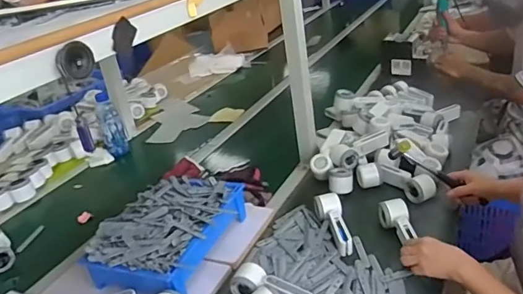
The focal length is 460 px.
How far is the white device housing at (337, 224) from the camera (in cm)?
101.4
